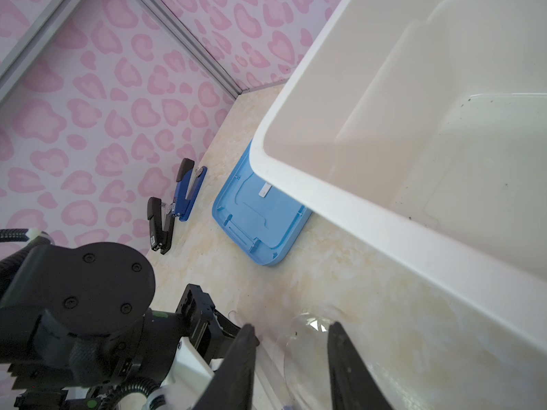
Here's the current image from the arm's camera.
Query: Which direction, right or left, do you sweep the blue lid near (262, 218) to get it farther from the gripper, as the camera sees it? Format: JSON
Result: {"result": "left"}
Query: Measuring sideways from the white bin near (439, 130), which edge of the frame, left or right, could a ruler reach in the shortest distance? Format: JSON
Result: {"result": "right"}
